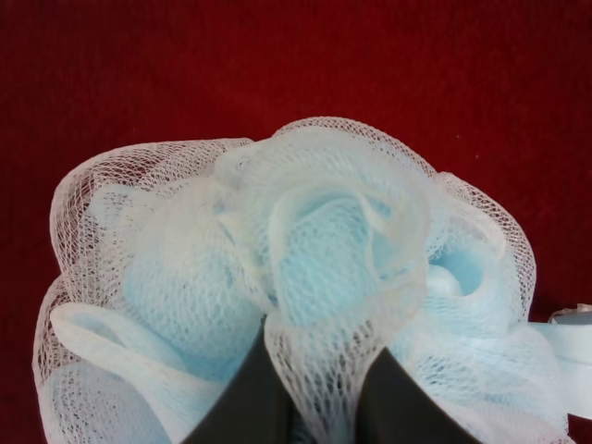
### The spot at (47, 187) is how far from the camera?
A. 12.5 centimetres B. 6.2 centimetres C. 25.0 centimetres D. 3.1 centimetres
C

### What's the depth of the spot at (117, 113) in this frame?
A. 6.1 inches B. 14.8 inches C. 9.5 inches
C

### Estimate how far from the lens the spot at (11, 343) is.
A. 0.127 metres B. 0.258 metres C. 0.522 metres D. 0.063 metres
B

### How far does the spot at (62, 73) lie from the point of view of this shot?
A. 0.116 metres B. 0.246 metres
B

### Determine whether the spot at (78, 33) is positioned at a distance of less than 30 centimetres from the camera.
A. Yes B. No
A

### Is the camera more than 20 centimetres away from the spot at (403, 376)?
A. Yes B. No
B

